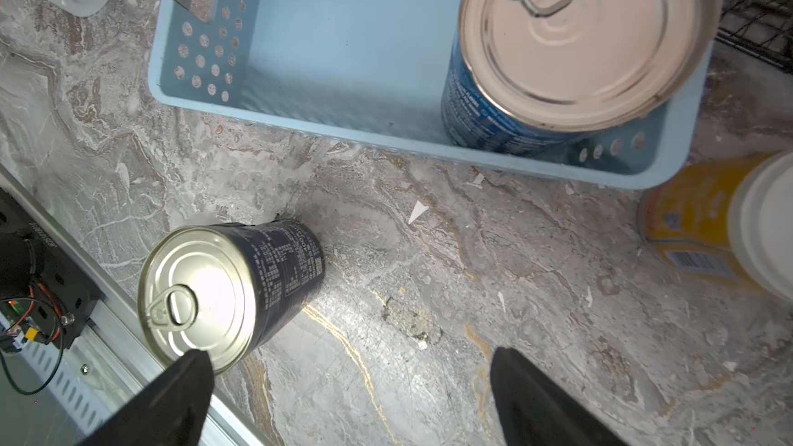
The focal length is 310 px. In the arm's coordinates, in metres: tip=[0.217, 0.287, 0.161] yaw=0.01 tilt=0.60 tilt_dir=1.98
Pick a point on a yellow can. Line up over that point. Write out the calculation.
Yellow can: at (702, 232)
Where the gripper would land: (409, 277)
Error right in the image ≈ 0.151 m
Error up in the image ≈ 0.038 m
Image right, in the arm's axes = (cos(yaw), sin(yaw)) = (cos(0.01), sin(0.01)) = (1.000, 0.010)
Image up, in the arm's axes = (-sin(yaw), cos(yaw)) = (-0.010, 1.000)
Move = error right * image right + error up * image up = 0.151 * (1.000, 0.010) + 0.038 * (-0.010, 1.000) = (0.151, 0.040) m
New position = tip + move = (0.217, 0.287) + (0.151, 0.040) = (0.368, 0.327) m
Distance to move = sqrt(0.151^2 + 0.040^2) = 0.156 m
Lined up to begin with (within 0.02 m)? 0.156 >= 0.02, so no
